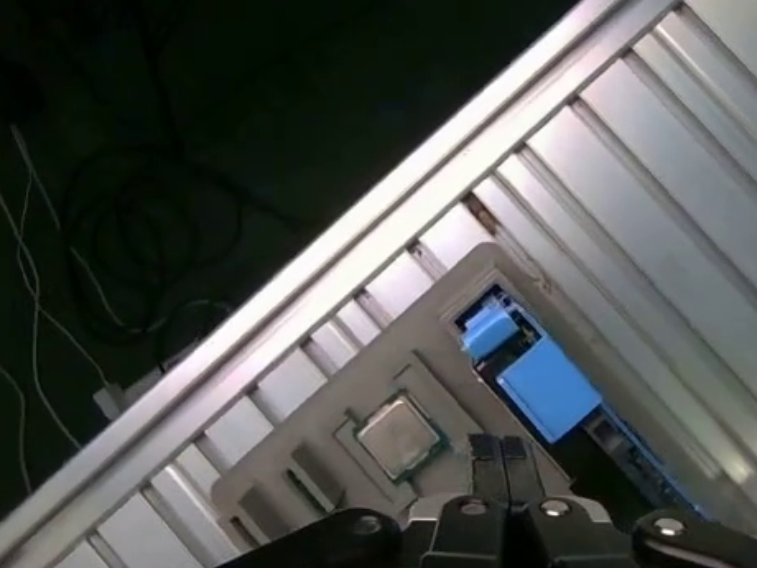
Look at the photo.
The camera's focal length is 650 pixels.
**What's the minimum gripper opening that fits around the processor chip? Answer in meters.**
0.033 m

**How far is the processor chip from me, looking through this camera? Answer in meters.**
0.332 m

